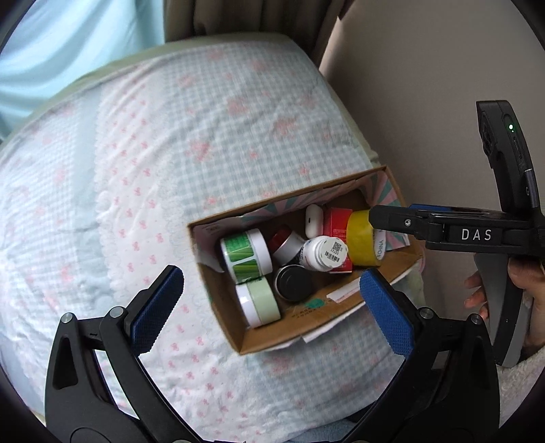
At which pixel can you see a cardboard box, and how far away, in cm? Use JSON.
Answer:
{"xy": [306, 327], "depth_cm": 22.7}

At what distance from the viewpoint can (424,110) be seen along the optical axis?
0.39m

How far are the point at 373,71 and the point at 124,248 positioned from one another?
777 millimetres

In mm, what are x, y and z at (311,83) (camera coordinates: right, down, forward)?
(98, -315, 455)

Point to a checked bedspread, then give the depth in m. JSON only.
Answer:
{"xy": [170, 136], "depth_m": 0.354}

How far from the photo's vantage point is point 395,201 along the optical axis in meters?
0.31

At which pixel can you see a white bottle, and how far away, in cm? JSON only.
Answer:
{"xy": [323, 254], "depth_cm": 24.6}

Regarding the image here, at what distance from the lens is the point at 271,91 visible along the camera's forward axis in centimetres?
42.6

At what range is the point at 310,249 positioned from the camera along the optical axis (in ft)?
0.88

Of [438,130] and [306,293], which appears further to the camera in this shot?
[438,130]

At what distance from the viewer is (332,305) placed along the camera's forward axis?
25.7 centimetres

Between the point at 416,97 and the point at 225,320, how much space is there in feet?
2.09

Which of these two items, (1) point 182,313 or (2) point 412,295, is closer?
(1) point 182,313

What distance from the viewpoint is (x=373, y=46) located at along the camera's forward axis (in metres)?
0.43

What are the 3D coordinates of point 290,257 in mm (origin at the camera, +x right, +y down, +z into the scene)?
(26, 69, 296)

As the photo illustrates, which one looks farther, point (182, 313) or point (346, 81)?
point (346, 81)

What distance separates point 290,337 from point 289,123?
0.38m

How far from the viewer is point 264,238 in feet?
1.11

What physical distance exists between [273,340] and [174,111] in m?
0.44

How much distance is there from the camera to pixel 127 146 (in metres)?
0.33
